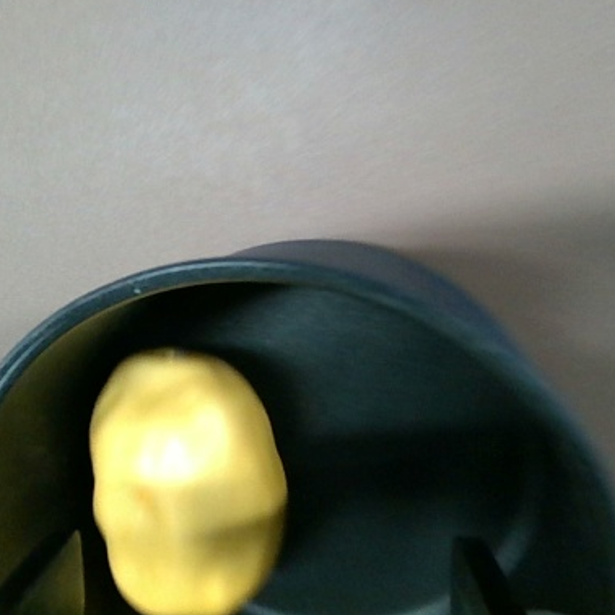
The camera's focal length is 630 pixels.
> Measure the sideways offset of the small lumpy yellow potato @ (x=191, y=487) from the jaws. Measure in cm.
2.3 cm left
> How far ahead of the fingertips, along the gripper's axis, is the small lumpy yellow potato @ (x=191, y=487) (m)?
0.011 m
